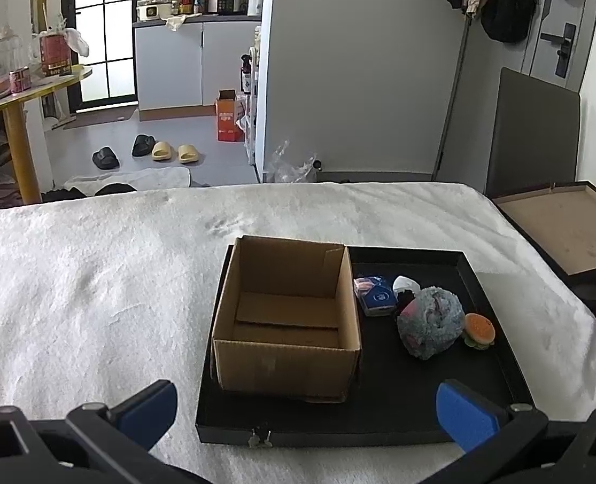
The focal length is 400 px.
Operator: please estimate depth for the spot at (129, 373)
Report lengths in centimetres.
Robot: 40.7 cm.
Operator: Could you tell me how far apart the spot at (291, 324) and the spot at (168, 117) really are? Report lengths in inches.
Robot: 93.1 in.
